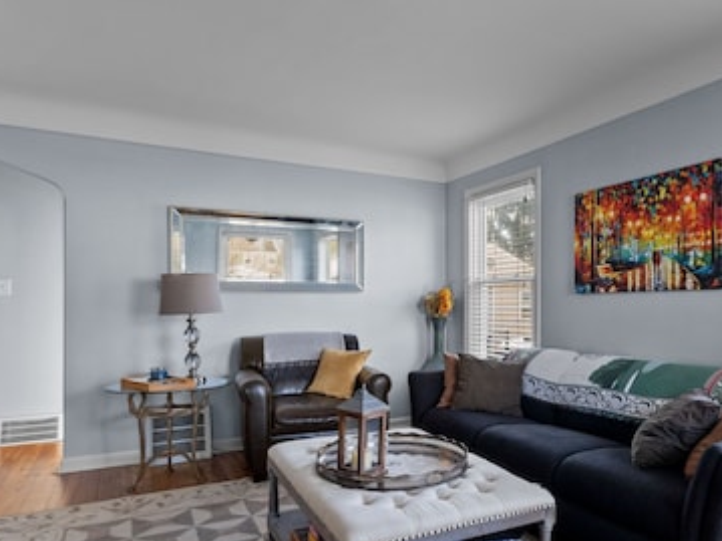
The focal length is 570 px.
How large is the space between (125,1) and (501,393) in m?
2.82

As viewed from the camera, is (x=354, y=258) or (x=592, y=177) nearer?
(x=592, y=177)

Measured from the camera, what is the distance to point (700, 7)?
8.16 ft

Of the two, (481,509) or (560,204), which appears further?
(560,204)

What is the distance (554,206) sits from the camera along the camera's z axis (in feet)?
13.2

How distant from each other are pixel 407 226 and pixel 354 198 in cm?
55

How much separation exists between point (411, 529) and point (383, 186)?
3.85m

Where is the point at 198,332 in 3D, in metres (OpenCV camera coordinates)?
(-1.19, 0.49, 4.57)

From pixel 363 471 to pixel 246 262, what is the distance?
2886mm

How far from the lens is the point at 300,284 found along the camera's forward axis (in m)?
4.91

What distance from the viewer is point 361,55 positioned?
3268 millimetres

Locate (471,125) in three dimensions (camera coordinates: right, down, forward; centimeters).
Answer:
(87, -109, 435)

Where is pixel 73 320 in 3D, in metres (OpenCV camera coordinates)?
(-1.97, 0.38, 4.39)

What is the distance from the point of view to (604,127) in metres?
3.57

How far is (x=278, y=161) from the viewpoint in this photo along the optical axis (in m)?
4.91

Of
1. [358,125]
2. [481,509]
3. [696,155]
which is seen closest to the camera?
[481,509]

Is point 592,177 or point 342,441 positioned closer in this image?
point 342,441

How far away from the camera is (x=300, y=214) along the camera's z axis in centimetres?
496

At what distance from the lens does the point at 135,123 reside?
454cm

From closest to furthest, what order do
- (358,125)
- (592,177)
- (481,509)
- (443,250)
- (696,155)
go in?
1. (481,509)
2. (696,155)
3. (592,177)
4. (358,125)
5. (443,250)

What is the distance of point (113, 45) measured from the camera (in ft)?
11.0

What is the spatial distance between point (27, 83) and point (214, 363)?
2165 mm

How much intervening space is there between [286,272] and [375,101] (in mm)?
1642
